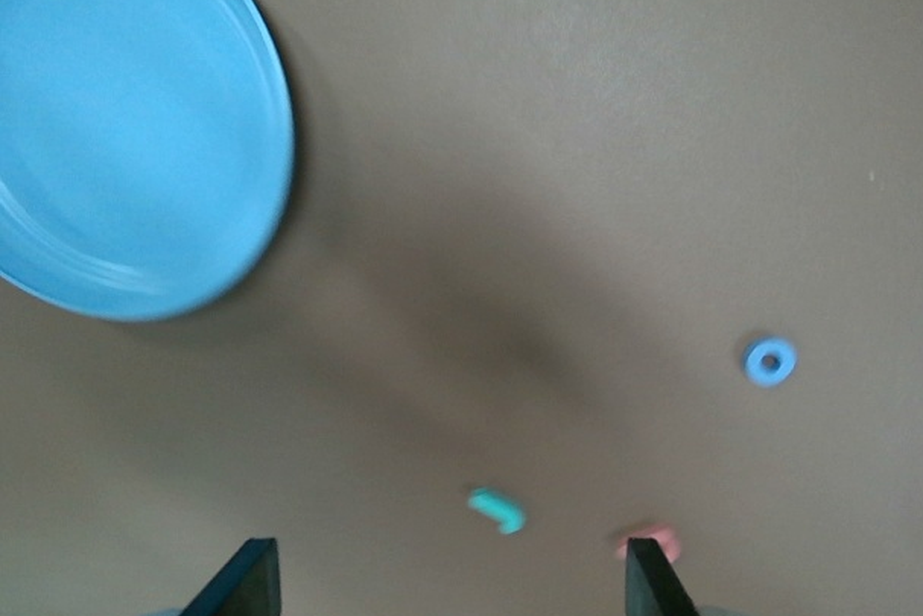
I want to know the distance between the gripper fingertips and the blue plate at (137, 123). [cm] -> 27.1
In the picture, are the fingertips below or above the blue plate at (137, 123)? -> below
